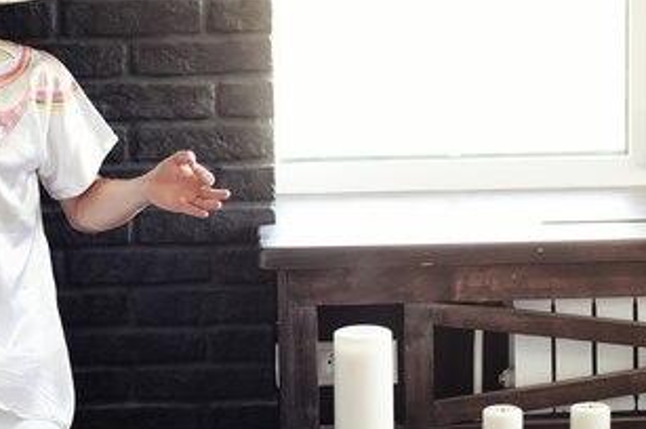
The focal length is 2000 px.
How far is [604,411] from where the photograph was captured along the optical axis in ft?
12.1

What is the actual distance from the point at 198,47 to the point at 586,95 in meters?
0.94

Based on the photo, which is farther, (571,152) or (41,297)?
(571,152)

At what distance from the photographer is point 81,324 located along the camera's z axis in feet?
13.4

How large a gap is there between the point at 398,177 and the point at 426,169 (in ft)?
0.21

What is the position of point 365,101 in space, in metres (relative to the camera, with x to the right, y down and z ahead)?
(0.09, -0.25, 4.39)

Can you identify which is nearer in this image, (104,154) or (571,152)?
(104,154)

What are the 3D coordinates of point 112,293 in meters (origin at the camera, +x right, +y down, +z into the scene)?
(-0.43, 0.16, 4.06)

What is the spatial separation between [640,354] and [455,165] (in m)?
0.66

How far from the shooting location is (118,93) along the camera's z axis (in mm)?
3986

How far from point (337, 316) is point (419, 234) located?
0.31 meters

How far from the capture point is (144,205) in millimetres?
3693

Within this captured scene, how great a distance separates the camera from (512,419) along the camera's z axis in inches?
144

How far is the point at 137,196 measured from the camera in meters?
3.68

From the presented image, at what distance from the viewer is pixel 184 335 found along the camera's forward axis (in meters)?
4.09

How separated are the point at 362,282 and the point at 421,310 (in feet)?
0.43

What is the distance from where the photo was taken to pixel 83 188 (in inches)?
147

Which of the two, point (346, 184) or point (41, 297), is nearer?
point (41, 297)

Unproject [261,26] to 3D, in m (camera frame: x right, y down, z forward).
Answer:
(-0.12, -0.38, 3.98)

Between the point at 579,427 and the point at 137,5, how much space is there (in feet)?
3.92

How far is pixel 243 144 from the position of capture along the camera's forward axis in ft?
13.2
